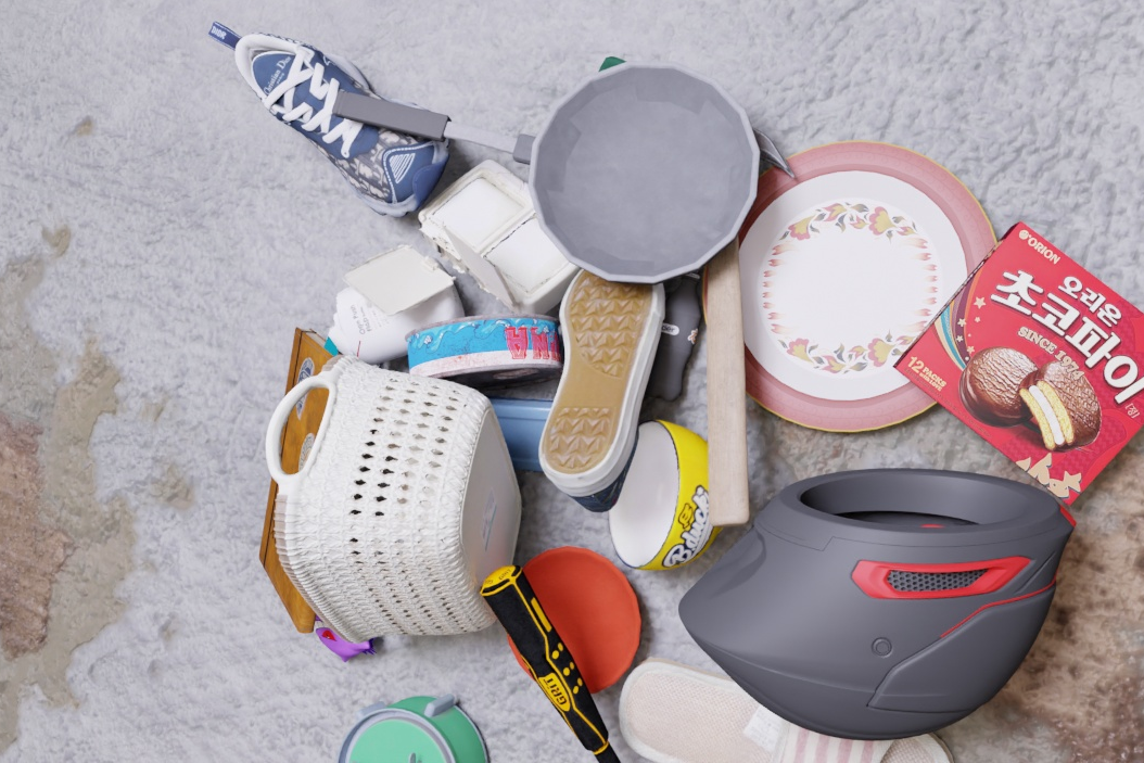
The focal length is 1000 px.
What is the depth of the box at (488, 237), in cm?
83.0
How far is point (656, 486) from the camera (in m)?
0.757
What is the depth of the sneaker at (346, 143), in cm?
88.3
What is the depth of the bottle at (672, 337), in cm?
82.6
